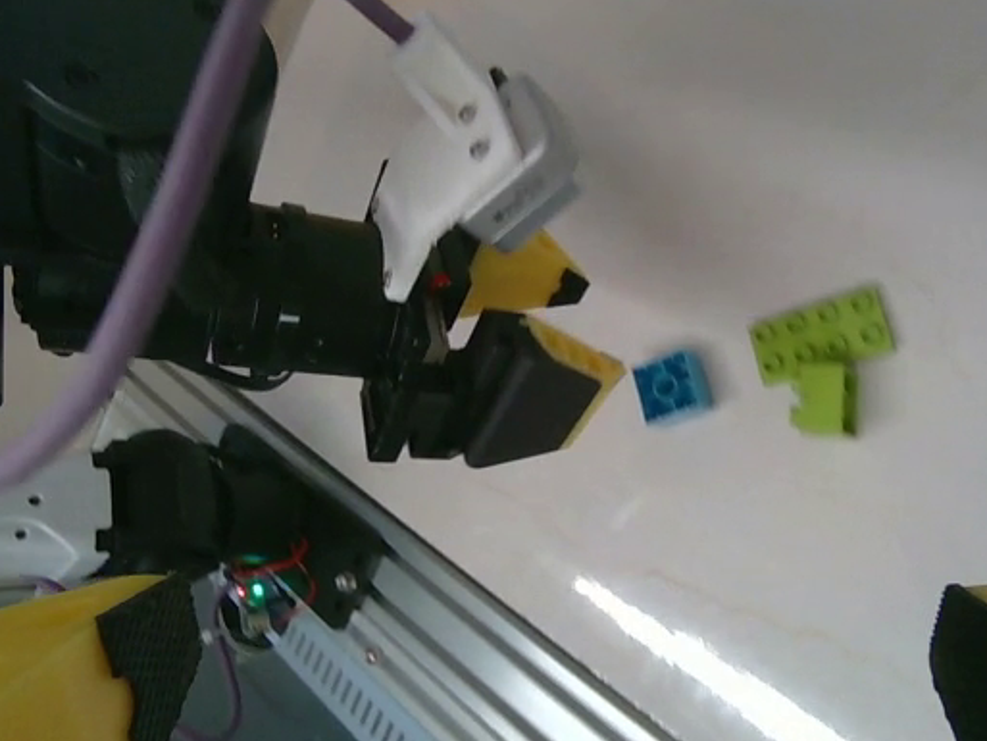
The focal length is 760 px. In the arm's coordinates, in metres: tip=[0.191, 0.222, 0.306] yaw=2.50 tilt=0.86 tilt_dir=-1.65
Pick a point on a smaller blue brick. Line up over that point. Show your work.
Smaller blue brick: at (670, 383)
Where the gripper would land: (905, 548)
Error right in the picture ≈ -0.105 m
Error up in the picture ≈ 0.081 m
Picture right, in the arm's axes = (cos(yaw), sin(yaw)) = (cos(2.50), sin(2.50)) = (-0.801, 0.598)
Picture up, in the arm's axes = (-sin(yaw), cos(yaw)) = (-0.598, -0.801)
Move = error right × picture right + error up × picture up = -0.105 × (-0.801, 0.598) + 0.081 × (-0.598, -0.801) = (0.036, -0.128) m
Goal = tip + move = (0.191, 0.222) + (0.036, -0.128) = (0.227, 0.094) m
Length of the move = √(0.036² + (-0.128)²) = 0.133 m
Lined up already (within 0.02 m)? 0.133 ≥ 0.02, so no
